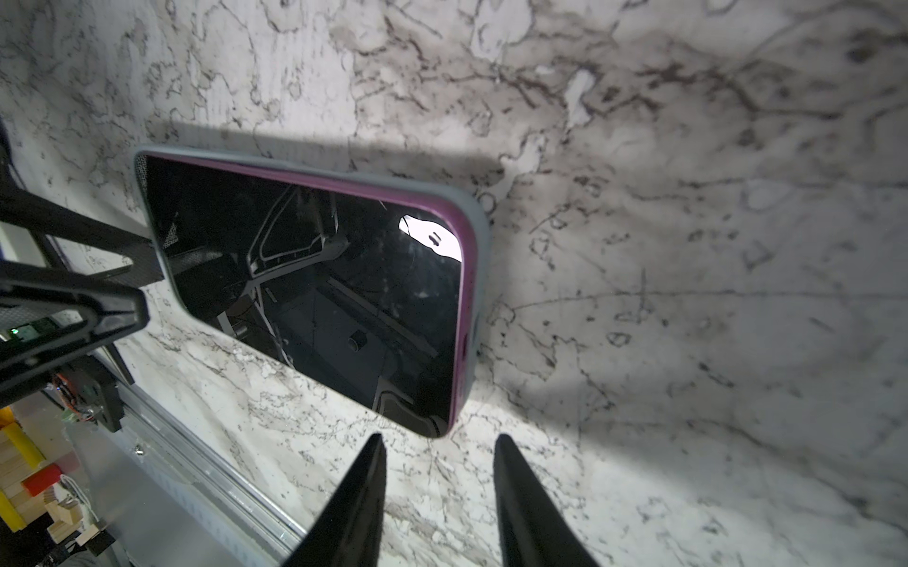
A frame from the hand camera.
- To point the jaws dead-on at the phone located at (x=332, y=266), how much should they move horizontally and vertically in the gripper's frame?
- Left: 0.031 m, then up: 0.047 m
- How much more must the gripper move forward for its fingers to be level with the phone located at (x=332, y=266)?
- About 0.024 m
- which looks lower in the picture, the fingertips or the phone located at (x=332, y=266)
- The fingertips
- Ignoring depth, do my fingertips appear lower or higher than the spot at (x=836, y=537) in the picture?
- Higher
